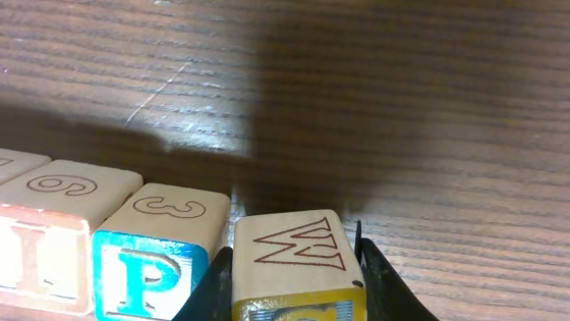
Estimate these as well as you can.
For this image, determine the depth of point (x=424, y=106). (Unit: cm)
9.8 cm
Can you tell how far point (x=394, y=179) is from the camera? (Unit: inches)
4.2 in
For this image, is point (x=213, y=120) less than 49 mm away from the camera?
No
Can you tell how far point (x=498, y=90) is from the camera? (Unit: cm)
9.6 cm
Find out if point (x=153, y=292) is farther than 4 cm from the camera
Yes
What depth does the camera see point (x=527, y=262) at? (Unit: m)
0.114 m
